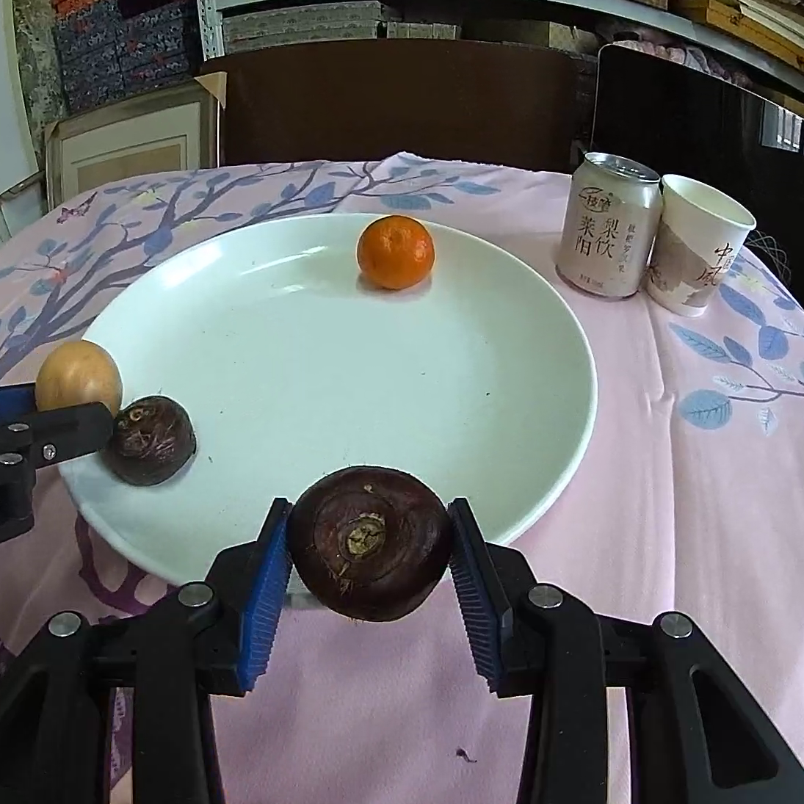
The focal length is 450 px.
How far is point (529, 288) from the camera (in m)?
0.233
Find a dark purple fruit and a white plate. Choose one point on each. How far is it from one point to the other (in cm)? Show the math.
Dark purple fruit: at (367, 533), depth ≈ 10.5 cm
White plate: at (461, 381), depth ≈ 21.8 cm
Difference across the image ≈ 6.0 cm
Depth difference = 21.8 − 10.5 = 11.3 cm
Straight-line distance = √(difference across the image² + depth difference²) = √(6.0² + 11.3²) = 12.8 cm
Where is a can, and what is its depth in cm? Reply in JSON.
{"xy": [616, 199], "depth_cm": 22.9}
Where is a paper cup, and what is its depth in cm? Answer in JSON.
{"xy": [701, 235], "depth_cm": 21.4}
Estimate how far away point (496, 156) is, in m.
0.898
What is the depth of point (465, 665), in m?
0.131
